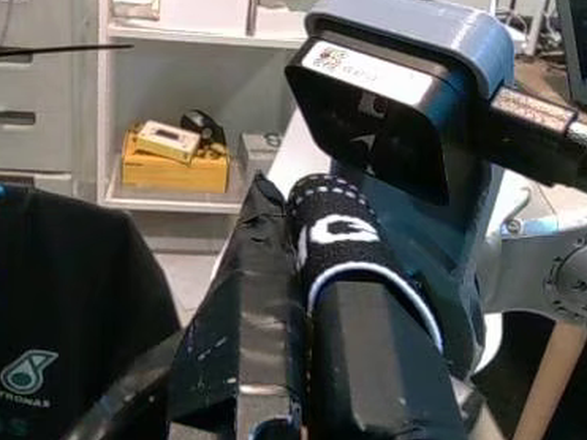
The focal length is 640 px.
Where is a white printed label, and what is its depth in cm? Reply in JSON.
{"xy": [405, 86], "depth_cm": 13.8}
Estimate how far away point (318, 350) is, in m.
0.07
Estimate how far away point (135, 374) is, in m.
0.10
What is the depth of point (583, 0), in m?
0.95
